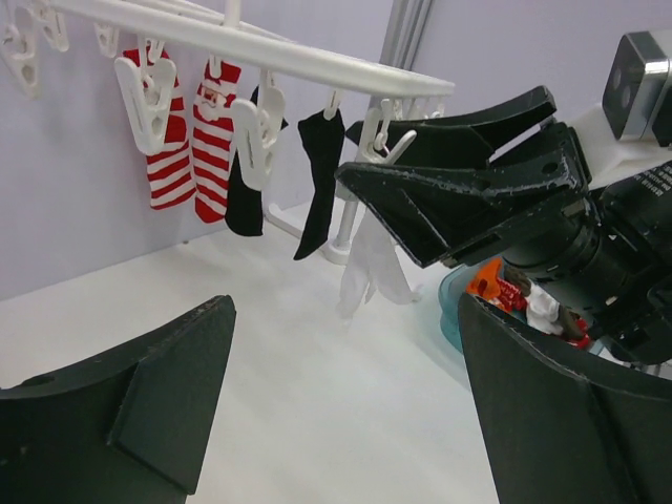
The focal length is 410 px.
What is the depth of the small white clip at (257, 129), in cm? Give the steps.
Physical span ≈ 2.3 cm
Edge pixels: (234, 125), (277, 133)
Span in pixels = √((277 - 234)² + (133 - 125)²) = 44 px
Depth = focal length × physical span / span in pixels = 410 × 2.3 / 44 = 21.4 cm
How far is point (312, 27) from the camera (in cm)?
70.2
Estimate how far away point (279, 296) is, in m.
0.692
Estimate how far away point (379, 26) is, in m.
0.821
